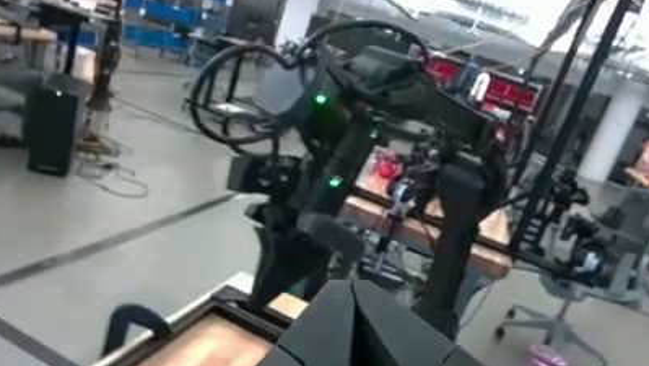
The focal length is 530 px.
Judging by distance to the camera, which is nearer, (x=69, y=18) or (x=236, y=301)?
(x=236, y=301)

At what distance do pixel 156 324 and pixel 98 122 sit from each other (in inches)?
165.69

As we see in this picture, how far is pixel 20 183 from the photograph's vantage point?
10.407 feet

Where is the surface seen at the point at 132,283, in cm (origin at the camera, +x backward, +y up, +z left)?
(-252.3, -49.4, 94.1)

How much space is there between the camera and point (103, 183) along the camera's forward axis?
3600mm

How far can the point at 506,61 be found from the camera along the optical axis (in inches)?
186.61

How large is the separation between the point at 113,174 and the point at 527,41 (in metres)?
3.591

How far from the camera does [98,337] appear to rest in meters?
2.059

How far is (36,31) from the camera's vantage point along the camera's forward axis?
346.7 centimetres

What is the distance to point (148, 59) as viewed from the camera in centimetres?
582.8

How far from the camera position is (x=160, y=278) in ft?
8.661

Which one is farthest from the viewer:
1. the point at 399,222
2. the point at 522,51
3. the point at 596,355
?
the point at 522,51

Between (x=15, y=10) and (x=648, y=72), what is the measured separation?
16.882 ft

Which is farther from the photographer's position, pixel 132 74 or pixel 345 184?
pixel 132 74

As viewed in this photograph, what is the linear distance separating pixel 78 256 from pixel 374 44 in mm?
2497

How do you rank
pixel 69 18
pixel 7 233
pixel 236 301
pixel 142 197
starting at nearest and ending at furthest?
1. pixel 236 301
2. pixel 7 233
3. pixel 142 197
4. pixel 69 18

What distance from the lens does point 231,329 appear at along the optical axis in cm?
89.7

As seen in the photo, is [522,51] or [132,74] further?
[132,74]

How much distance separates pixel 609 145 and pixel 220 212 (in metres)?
3.607

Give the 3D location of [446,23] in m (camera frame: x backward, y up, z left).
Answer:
(-4.784, 1.407, -1.076)

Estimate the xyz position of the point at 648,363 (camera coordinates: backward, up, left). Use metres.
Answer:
(-3.458, -1.195, -2.137)

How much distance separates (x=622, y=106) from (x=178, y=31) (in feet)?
14.272

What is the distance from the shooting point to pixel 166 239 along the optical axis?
10.163ft
